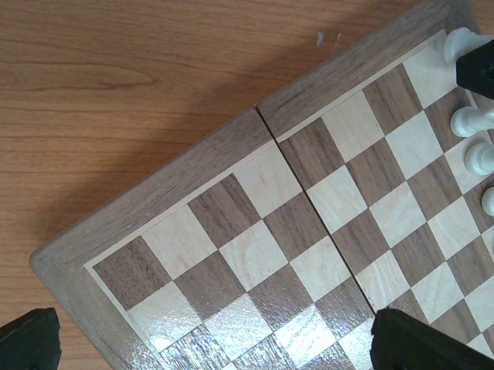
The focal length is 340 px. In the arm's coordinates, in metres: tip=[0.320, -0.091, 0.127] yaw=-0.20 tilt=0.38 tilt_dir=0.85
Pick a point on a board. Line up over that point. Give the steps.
Board: at (229, 284)
Spot straight below the gripper: (183, 255)
Offset right in the image ≈ 0.025 m
Offset up in the image ≈ -0.018 m
Image right, in the arm's axes = (cos(yaw), sin(yaw)) = (cos(-0.20), sin(-0.20)) = (0.980, -0.199)
Image up, in the arm's axes = (-sin(yaw), cos(yaw)) = (0.199, 0.980)
Move = offset right * image right + offset up * image up = 0.025 * (0.980, -0.199) + (-0.018) * (0.199, 0.980) = (0.021, -0.023) m
Goal = tip + move = (0.320, -0.091) + (0.021, -0.023) = (0.341, -0.114) m
Length of the move = sqrt(0.021^2 + (-0.023)^2) = 0.031 m
Lined up before moving (within 0.02 m)? 0.031 >= 0.02, so no
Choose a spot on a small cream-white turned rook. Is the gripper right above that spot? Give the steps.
Small cream-white turned rook: at (479, 156)
Spot straight below the gripper: (183, 255)
Offset right in the image ≈ 0.178 m
Offset up in the image ≈ 0.053 m
Image right, in the arm's axes = (cos(yaw), sin(yaw)) = (cos(-0.20), sin(-0.20)) = (0.980, -0.199)
Image up, in the arm's axes = (-sin(yaw), cos(yaw)) = (0.199, 0.980)
Move = offset right * image right + offset up * image up = 0.178 * (0.980, -0.199) + 0.053 * (0.199, 0.980) = (0.185, 0.017) m
Goal = tip + move = (0.320, -0.091) + (0.185, 0.017) = (0.505, -0.074) m
Length of the move = sqrt(0.185^2 + 0.017^2) = 0.186 m
Lined up (within 0.02 m)? 0.186 >= 0.02, so no
